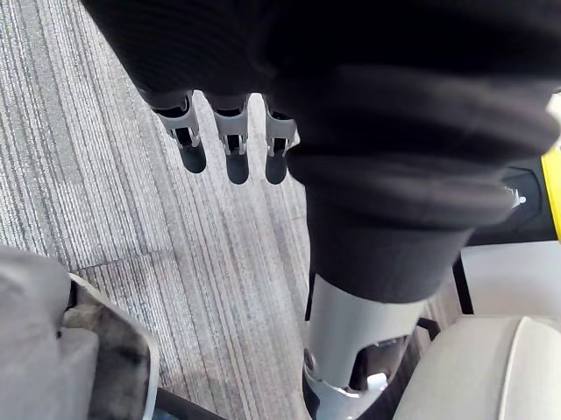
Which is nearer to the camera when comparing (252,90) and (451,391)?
(252,90)

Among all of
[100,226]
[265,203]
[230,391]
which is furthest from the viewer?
[265,203]

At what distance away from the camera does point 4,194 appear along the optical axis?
0.289m

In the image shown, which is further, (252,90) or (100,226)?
(100,226)

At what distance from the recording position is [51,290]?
10.4cm

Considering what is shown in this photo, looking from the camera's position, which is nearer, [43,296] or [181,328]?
[43,296]

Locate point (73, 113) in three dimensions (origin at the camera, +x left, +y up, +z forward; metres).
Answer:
(0.276, 0.139, 0.341)

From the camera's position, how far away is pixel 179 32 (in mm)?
62

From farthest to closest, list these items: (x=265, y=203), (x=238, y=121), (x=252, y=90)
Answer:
1. (x=265, y=203)
2. (x=238, y=121)
3. (x=252, y=90)

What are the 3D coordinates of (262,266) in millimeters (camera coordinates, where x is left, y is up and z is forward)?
(46, -89, 502)

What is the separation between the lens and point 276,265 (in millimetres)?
526

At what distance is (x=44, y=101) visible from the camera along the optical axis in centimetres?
32.2

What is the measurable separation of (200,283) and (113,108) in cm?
28.3

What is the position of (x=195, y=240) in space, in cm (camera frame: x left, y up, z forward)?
(14.7, -3.2, 42.3)

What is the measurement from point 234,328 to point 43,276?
38.1 centimetres

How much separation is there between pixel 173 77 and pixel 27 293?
0.094 m

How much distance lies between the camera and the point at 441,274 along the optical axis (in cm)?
6.9

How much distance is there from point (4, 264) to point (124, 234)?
28.9 centimetres

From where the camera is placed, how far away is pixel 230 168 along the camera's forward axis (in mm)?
184

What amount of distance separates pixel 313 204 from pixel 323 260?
0.015 meters

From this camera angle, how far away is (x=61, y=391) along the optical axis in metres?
0.097

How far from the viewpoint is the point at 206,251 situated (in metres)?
0.433

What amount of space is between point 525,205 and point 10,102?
1.262 m
